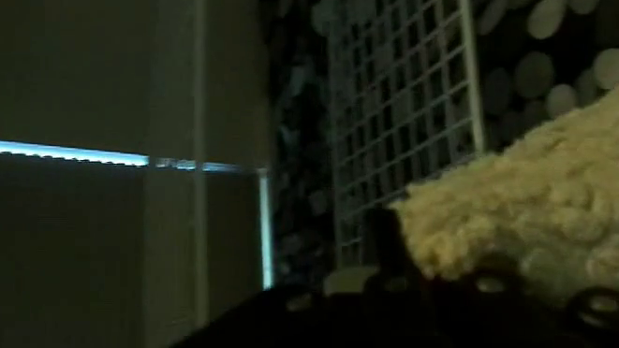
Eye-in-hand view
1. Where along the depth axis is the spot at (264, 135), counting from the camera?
1.45 m
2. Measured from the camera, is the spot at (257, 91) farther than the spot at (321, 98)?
Yes
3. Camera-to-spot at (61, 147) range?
1.23 m
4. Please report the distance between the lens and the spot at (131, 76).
1.34 m
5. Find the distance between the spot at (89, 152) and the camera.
1.25 m
